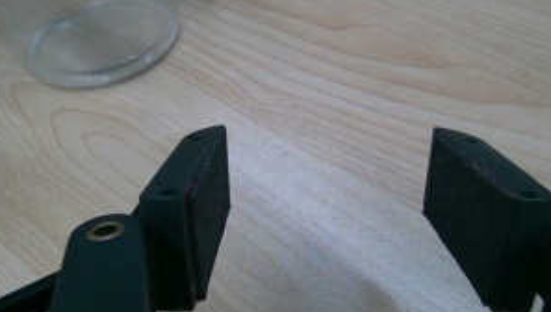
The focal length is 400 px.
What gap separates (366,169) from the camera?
0.15 meters

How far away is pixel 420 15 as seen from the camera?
8.19 inches

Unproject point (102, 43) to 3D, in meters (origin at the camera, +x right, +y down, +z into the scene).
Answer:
(-0.072, -0.047, 0.169)

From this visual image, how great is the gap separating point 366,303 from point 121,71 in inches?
5.49

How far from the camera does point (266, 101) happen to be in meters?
0.17

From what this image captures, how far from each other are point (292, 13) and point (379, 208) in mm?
121

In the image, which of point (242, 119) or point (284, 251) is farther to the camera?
point (242, 119)

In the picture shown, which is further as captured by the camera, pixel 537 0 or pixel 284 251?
pixel 537 0

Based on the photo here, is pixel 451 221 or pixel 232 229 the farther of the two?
pixel 232 229

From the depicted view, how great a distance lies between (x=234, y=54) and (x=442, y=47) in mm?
101

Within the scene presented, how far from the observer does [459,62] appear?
185mm

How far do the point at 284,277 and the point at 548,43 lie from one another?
0.17m

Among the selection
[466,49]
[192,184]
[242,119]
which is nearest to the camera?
[192,184]

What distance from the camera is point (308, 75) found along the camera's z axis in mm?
183

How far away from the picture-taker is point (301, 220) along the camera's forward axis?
0.14 meters

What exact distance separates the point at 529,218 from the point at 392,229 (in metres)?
0.07

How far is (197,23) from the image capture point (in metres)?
0.21

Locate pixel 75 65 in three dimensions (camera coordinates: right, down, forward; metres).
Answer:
(-0.084, -0.038, 0.172)

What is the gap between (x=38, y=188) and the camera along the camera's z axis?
15.1cm

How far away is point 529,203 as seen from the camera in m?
0.07

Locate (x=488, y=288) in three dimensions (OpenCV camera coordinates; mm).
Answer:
(41, 25, 75)

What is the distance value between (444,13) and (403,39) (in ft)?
0.11

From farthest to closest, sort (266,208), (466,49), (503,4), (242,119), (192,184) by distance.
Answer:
1. (503,4)
2. (466,49)
3. (242,119)
4. (266,208)
5. (192,184)
